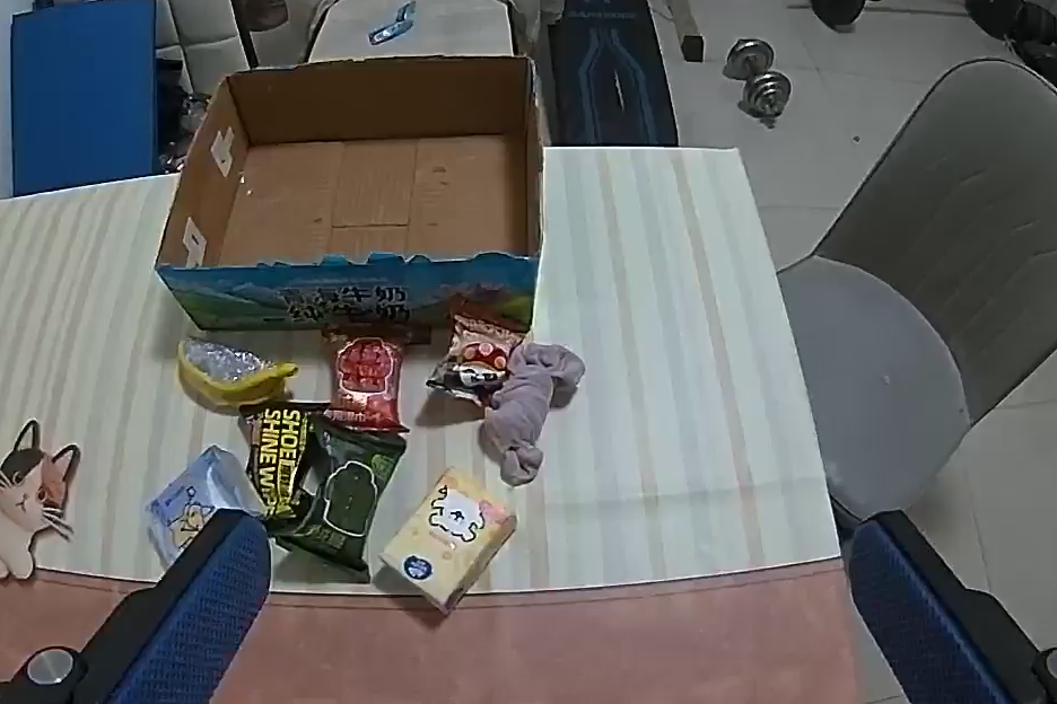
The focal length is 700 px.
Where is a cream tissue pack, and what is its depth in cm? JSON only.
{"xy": [448, 538], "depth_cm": 49.5}
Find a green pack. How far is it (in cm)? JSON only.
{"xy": [338, 492], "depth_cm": 50.1}
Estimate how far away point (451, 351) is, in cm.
57.4
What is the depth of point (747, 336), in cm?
65.1
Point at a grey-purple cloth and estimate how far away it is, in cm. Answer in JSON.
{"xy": [532, 404], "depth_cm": 56.3}
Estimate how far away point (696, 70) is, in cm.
193.0
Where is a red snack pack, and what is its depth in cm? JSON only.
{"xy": [366, 380], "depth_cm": 57.1}
